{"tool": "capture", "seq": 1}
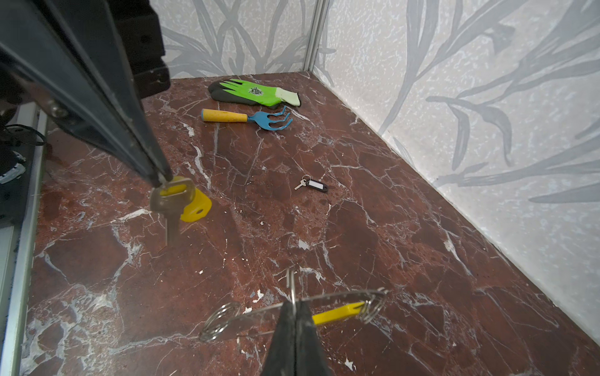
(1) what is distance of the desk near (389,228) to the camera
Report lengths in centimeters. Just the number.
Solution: 41.0
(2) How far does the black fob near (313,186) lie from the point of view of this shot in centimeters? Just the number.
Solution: 43.2
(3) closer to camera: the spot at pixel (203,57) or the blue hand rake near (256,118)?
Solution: blue hand rake near (256,118)
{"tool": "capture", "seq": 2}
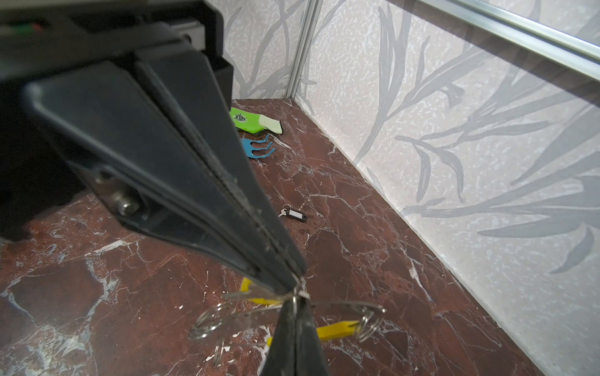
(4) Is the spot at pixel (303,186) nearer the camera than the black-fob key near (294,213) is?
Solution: No
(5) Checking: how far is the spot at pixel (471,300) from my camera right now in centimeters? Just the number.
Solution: 45.6
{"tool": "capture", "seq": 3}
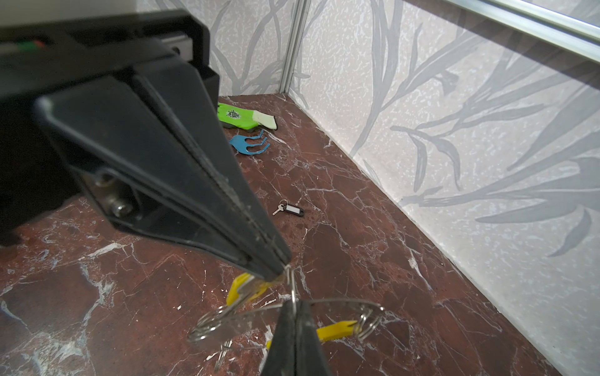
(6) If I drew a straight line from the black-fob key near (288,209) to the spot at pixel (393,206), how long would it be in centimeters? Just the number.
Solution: 29.3
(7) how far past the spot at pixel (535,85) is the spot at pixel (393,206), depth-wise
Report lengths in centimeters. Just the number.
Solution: 20.0
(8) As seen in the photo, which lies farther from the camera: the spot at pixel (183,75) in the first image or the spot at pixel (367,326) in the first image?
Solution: spot at pixel (183,75) in the first image
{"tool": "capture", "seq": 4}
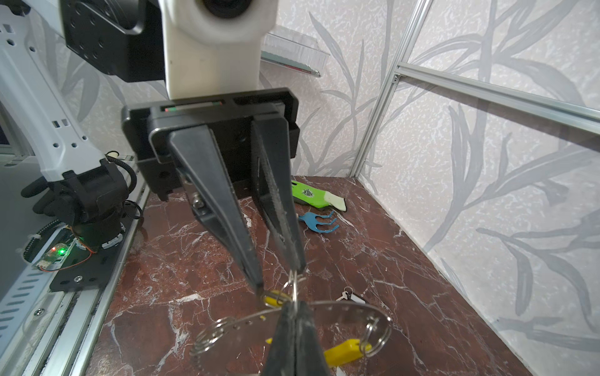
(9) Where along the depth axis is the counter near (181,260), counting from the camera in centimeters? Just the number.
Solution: 41.5
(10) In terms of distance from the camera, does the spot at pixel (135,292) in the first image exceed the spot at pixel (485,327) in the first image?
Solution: No
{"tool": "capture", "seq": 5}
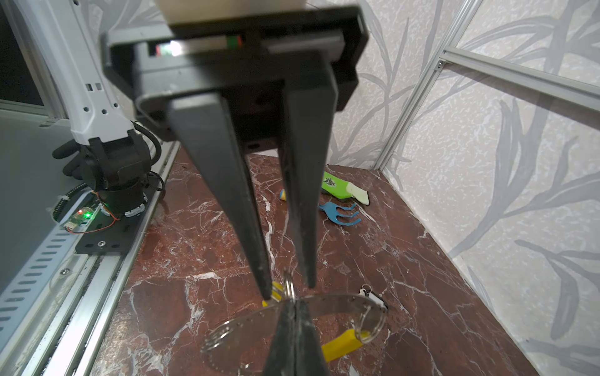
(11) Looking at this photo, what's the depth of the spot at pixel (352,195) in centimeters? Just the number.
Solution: 62.2
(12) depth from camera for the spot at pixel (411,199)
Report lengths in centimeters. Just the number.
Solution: 72.0
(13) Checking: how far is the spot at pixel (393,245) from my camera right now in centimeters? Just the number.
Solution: 53.9
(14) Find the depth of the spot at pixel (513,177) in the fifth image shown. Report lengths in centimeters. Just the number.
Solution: 47.6
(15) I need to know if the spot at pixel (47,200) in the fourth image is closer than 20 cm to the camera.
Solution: No
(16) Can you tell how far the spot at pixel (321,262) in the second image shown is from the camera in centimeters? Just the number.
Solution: 41.0
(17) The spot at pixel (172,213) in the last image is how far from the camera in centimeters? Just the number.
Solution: 43.5
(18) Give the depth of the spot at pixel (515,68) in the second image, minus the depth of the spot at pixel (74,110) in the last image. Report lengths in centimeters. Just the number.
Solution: 10.2
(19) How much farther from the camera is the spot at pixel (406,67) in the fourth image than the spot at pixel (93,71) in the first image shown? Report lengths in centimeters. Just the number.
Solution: 57.9
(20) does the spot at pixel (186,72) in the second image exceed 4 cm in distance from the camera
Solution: Yes
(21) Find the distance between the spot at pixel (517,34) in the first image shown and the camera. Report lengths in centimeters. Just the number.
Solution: 36.7
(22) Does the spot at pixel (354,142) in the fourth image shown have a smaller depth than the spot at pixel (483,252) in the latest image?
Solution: No
